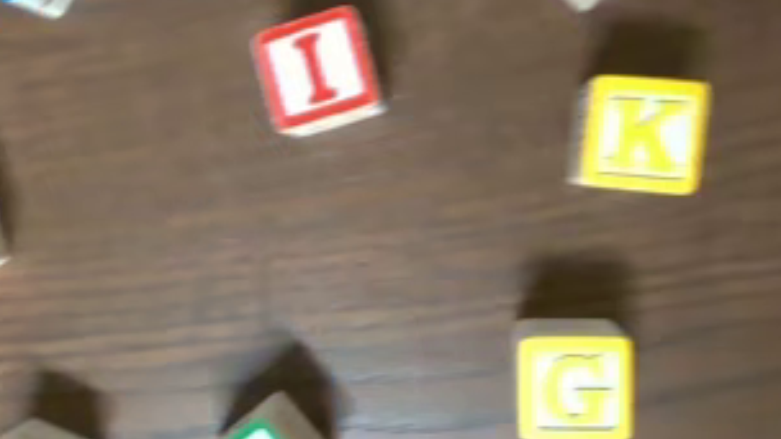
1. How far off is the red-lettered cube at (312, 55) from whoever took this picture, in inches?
9.4
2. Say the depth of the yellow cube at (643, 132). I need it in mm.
226
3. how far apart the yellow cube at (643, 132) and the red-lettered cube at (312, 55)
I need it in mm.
94
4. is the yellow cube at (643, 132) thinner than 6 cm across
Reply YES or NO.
YES
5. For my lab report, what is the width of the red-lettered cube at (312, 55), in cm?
3.3
